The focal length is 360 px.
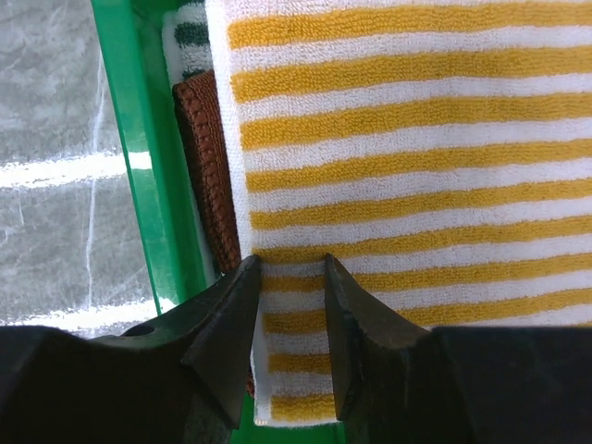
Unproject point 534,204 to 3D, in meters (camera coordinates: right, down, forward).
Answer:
(0.095, -0.006, 0.149)

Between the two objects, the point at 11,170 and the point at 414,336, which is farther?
the point at 11,170

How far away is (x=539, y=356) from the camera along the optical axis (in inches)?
1.26

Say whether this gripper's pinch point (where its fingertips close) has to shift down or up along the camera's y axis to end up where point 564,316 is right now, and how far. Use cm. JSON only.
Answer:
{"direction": "down", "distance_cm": 2.3}

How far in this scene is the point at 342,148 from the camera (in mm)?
136

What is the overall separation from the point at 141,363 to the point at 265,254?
94 mm

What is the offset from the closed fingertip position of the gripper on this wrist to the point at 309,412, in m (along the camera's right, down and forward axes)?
(0.008, 0.062, 0.002)

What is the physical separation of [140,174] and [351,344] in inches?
3.67

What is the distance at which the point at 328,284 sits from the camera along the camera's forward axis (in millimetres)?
125

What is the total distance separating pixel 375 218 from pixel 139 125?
0.297ft

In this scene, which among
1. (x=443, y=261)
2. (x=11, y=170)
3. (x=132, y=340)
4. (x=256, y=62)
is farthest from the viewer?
(x=11, y=170)

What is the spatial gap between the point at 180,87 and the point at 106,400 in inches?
4.62

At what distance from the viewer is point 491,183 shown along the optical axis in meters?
0.15

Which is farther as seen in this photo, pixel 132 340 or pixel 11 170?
pixel 11 170

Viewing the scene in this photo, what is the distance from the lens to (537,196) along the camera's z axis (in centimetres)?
14.9

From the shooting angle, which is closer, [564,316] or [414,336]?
[414,336]

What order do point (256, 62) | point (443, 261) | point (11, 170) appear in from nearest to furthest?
point (256, 62)
point (443, 261)
point (11, 170)

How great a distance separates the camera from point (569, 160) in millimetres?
148

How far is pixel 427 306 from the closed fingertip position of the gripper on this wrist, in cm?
5.9

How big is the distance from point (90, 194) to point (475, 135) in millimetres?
176

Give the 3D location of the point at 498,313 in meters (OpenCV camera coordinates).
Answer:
(0.083, 0.039, 0.153)

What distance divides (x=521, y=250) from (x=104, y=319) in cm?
20.3

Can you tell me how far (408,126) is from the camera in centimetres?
13.8

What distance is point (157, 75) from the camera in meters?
0.13

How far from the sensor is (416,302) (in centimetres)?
14.9

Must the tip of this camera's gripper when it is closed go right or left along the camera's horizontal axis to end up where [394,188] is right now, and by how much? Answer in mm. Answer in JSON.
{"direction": "right", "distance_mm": 41}

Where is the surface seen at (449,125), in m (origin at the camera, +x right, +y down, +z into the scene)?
(0.056, -0.037, 0.140)
